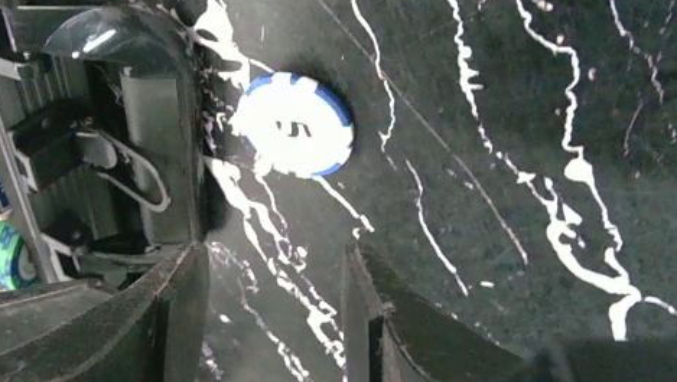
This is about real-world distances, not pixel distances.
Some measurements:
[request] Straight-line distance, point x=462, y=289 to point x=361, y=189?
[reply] approx. 4.8 cm
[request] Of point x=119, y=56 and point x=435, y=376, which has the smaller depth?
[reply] point x=435, y=376
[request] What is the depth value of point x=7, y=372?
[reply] approx. 6.9 cm
